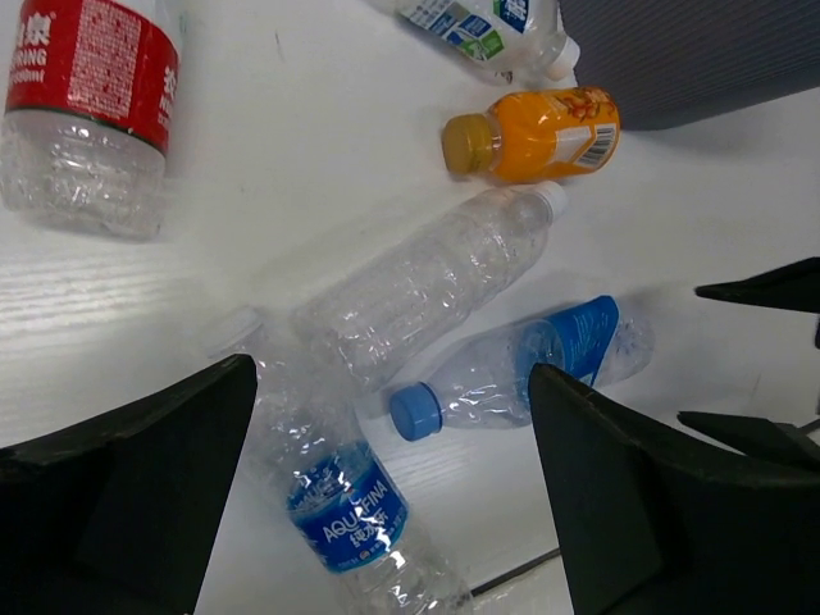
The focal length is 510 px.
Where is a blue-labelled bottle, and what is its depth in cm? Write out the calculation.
Position in the image: (314, 464)
Edge pixels: (283, 505), (370, 449)
Apparent size = √((370 − 283)² + (505 − 449)²) = 103 px
True size ≈ 5.4 cm
Depth = focal length × true size / apparent size = 510 × 5.4 / 103 = 26.7 cm
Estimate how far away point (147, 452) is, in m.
0.090
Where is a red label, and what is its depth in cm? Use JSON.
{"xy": [90, 58], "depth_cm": 20.3}
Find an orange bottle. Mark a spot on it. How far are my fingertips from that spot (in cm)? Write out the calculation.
Where the fingertips would meet: at (389, 368), depth ≈ 14.9 cm
Orange bottle: at (533, 135), depth ≈ 33.3 cm
Ahead = object depth − fingertip depth = 33.3 − 14.9 = 18.4 cm
Right of the fingertips ≈ 8.8 cm
Down from the fingertips ≈ -13.4 cm
Straight-line distance = √(ahead² + right² + down²) = √(18.4² + 8.8² + (-13.4)²) = 24.4 cm
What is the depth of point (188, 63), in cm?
27.9
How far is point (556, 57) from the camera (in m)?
0.359
